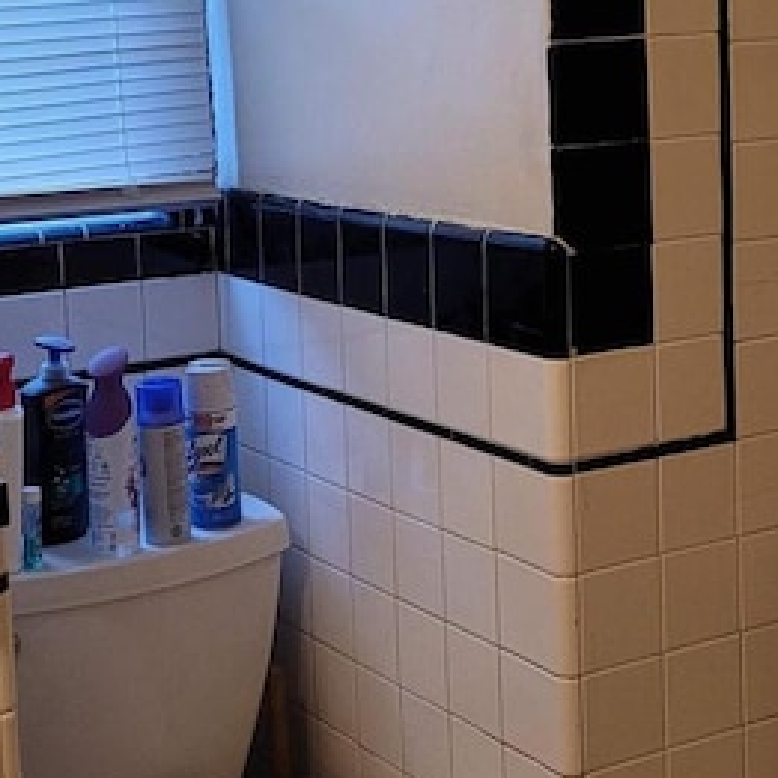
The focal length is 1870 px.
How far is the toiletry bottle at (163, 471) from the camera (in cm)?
229.1
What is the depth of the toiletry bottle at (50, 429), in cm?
225.6
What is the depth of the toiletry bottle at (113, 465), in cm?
228.9
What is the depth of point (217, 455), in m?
2.354
